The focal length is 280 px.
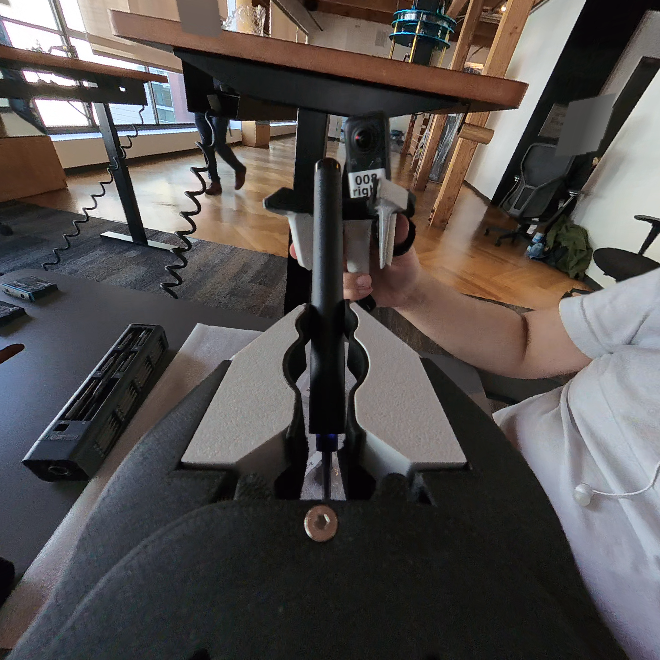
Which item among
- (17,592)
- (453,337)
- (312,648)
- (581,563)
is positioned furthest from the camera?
(453,337)

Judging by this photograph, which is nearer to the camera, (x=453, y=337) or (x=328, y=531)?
(x=328, y=531)

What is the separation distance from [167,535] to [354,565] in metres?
0.033

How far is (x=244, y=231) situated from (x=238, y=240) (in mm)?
225

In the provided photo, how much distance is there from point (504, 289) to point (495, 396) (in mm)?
2247

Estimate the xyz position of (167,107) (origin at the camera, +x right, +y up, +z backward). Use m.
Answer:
(-2.637, 3.616, -4.505)

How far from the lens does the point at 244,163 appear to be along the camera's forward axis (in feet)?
16.156

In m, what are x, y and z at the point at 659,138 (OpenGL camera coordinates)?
(2.748, 1.600, -2.312)

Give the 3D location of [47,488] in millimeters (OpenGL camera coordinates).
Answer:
(-233, -130, -228)

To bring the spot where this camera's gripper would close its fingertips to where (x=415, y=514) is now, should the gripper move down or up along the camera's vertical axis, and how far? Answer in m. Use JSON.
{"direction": "down", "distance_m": 0.048}

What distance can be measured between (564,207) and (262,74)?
12.184 feet

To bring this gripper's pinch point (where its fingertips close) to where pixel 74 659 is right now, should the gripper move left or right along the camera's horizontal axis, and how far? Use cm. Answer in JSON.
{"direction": "left", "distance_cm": 3.4}

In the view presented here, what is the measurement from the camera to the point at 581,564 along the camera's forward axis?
9.54 inches

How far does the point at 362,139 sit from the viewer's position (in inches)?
10.69

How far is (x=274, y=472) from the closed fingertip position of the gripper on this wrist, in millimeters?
96

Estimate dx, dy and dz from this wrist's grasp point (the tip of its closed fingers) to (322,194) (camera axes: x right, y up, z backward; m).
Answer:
(-0.004, 0.063, -0.004)

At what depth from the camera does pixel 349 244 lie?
25.8 cm

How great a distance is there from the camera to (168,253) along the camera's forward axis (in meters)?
1.999

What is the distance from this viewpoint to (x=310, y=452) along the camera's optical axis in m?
0.278

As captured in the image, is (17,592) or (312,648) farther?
(17,592)

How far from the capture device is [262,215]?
2941 millimetres

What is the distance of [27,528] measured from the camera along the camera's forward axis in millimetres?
207

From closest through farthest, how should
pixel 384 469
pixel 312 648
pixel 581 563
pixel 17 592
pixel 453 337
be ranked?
1. pixel 312 648
2. pixel 384 469
3. pixel 17 592
4. pixel 581 563
5. pixel 453 337

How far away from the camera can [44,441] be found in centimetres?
22.0

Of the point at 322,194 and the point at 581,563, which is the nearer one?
the point at 322,194

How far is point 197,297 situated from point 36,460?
5.142 ft

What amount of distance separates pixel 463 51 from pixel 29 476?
602.1 centimetres
